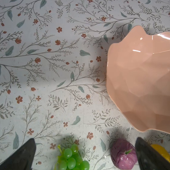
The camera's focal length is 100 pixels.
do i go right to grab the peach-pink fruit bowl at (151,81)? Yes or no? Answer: yes
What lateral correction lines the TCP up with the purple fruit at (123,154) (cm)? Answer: 8.3 centimeters right
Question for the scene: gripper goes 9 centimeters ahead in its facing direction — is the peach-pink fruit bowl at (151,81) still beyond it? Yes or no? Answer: yes
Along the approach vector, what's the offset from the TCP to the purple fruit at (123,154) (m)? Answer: 0.068 meters
